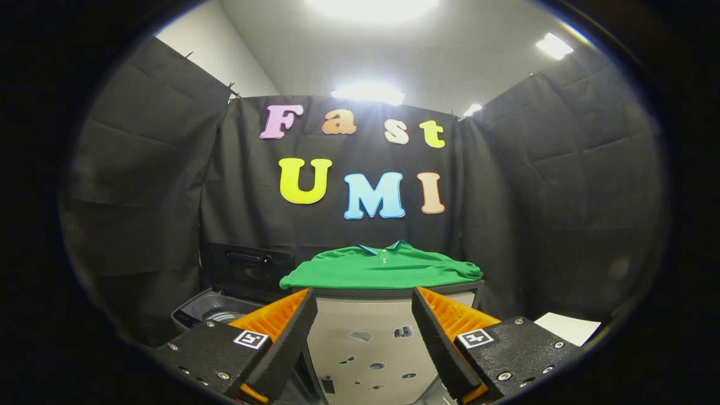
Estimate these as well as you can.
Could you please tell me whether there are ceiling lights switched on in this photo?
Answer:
Yes, there are bright lights switched on overhead.
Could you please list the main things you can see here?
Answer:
I can see colourful letters, black curtains, ceiling lights, a green shirt on a raised surface, an open dark container, a white flat item, and two black and orange gripper fingers.
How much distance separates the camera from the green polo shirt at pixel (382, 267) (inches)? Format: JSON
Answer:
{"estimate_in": 18.3}
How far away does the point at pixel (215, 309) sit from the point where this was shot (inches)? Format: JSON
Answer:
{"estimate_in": 19.1}
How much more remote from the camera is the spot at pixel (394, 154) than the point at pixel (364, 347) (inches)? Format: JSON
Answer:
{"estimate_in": 36.8}
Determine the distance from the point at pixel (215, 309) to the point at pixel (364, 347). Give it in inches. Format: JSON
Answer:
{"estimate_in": 22.3}
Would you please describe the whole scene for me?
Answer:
This is a wide, fisheye view of an area enclosed by black curtains, with colourful letters reading "Fast UMI" on the back one. A green collared shirt lies spread out on a raised surface in the middle. Two black and orange gripper fingers reach in from the bottom of the view.
